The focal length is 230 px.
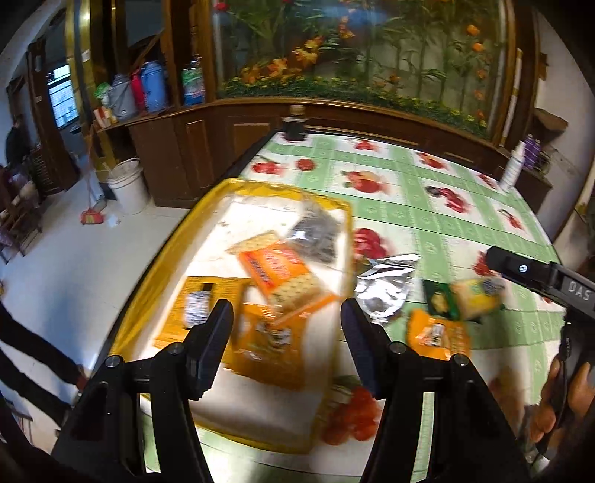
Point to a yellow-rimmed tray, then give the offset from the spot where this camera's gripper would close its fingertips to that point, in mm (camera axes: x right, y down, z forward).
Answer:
(156, 282), offset (-135, 6, 79)

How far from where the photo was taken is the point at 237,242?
294 mm

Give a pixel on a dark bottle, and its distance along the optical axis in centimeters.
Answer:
(294,128), 53.3 centimeters

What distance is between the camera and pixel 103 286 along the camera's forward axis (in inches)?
43.35

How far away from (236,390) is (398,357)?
0.159m

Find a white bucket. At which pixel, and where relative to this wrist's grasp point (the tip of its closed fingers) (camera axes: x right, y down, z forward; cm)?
(126,186), offset (-122.4, -47.8, 127.9)

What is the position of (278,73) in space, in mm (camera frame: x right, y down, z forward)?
(-43, -939, 1003)

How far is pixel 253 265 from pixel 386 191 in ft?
0.964

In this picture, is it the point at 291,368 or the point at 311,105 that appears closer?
the point at 291,368

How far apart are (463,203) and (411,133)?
897 mm

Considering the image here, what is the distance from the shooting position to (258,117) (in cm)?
117.0

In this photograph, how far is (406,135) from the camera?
1.050m

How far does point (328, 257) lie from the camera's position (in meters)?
0.258

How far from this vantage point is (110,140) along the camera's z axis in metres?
1.311

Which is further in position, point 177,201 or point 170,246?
point 177,201

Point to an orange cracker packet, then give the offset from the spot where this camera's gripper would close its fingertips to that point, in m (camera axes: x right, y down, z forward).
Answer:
(283,275), offset (-0.003, -0.003, 0.103)

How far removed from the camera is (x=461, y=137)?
0.930m

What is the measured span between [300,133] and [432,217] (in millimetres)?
381

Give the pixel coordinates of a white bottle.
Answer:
[513,171]

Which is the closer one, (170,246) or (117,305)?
(170,246)

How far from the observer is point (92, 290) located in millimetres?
1074

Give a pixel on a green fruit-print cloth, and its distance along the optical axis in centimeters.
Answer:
[428,208], 35.8 centimeters

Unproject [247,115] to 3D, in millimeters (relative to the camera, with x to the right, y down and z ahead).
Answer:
(-228, -745, 1167)
